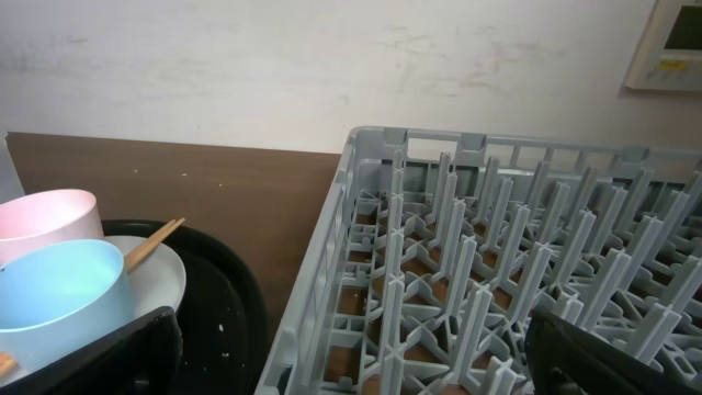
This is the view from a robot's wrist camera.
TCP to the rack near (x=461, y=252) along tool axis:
6in
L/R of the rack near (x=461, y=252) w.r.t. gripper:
right
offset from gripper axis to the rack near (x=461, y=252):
3in to the right, 3in down
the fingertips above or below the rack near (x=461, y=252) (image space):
below
